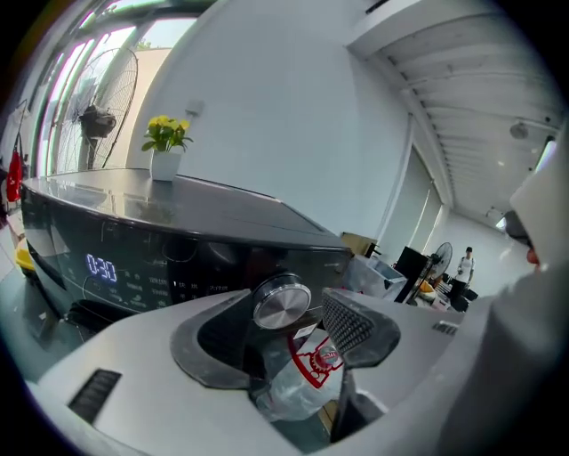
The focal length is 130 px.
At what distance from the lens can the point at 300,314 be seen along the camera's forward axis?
0.131m

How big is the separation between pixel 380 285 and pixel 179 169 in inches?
65.31

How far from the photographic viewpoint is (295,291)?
0.119 meters

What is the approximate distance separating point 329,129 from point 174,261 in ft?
3.712

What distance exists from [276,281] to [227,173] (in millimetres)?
802

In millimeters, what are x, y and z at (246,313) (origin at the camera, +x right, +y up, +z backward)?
(-31, -65, -89)

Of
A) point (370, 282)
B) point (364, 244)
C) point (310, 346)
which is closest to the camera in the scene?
point (310, 346)

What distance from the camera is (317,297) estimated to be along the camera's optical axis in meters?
0.168

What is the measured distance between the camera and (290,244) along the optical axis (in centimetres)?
12.7

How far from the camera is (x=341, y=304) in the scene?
0.068 m

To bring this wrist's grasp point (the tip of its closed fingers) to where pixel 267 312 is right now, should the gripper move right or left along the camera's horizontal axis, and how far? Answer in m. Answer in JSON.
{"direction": "left", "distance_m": 0.027}

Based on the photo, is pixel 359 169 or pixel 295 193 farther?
pixel 359 169

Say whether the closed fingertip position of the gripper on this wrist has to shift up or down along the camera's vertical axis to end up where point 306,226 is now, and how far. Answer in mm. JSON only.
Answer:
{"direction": "up", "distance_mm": 54}

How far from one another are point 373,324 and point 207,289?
0.392 ft

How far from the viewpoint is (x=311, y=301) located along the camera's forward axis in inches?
6.48

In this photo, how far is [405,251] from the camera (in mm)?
1613

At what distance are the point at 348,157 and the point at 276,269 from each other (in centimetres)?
115.6

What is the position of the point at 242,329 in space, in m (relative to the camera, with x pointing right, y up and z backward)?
(-0.033, -0.075, -0.081)

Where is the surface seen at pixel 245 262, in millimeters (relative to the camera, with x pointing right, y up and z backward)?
(-35, -30, -108)

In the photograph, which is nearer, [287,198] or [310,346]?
[310,346]

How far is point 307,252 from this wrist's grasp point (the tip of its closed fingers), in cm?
3.9

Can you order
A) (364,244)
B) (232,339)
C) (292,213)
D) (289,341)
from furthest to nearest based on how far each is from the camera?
(364,244)
(292,213)
(289,341)
(232,339)

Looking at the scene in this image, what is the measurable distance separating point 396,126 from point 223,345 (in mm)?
2004

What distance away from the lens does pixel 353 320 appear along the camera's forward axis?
56 millimetres

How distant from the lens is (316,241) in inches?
6.13

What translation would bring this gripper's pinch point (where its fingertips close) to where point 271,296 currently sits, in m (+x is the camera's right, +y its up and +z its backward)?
(-0.022, -0.007, 0.002)

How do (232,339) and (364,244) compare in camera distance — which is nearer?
(232,339)
